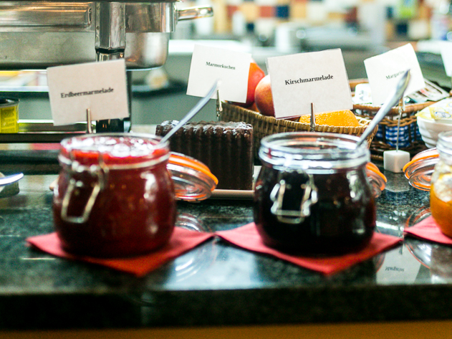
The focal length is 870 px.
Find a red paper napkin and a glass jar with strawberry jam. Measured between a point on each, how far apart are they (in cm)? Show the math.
Red paper napkin: at (311, 264), depth: about 77.2 cm
Glass jar with strawberry jam: at (113, 196), depth: about 75.9 cm
Gap across the image: about 18.3 cm
Depth gap = 77.2 - 75.9 = 1.3 cm
Total distance = sqrt(gap across the image^2 + depth gap^2) = sqrt(18.3^2 + 1.3^2) = 18.3 cm
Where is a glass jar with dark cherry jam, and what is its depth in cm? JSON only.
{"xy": [314, 193], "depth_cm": 76.7}
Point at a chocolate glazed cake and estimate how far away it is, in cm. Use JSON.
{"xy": [217, 149], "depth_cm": 96.1}
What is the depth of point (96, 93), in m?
0.890
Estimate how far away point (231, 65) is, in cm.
112.4
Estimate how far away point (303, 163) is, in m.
0.777
